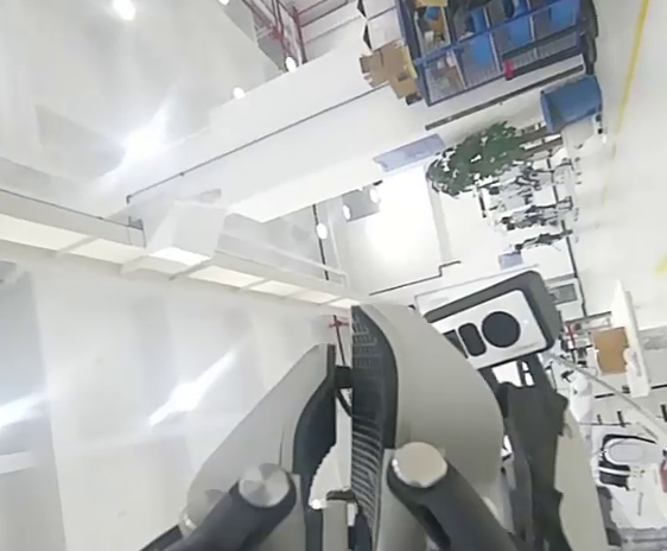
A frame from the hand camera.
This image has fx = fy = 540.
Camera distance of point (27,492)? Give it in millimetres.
approx. 4586 millimetres
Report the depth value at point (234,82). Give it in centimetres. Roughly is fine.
approx. 722 centimetres
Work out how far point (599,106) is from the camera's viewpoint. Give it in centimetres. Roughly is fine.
approx. 523 centimetres
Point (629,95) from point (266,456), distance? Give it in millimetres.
approx. 4936 millimetres
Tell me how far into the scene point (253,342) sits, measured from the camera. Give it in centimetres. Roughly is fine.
approx. 707 centimetres
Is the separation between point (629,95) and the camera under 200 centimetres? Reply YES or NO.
NO
